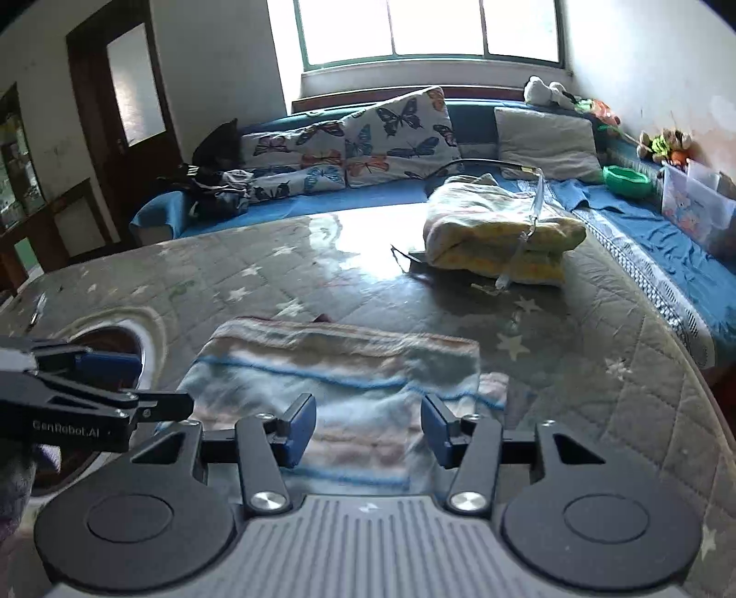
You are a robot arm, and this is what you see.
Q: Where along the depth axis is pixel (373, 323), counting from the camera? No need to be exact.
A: Pixel (373, 323) sits about 28 cm away.
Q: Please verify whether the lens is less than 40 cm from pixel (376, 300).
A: Yes.
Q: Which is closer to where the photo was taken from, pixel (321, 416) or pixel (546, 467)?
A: Pixel (546, 467) is the nearer one.
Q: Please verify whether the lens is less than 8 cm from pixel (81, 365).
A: No.
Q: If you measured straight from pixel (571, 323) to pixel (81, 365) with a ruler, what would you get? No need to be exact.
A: Around 39 cm, point to point.
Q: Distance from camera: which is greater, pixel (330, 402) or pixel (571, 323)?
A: Farther: pixel (571, 323)
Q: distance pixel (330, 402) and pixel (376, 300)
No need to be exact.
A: About 14 cm, straight-line.
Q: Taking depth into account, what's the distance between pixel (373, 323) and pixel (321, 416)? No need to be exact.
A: ~12 cm
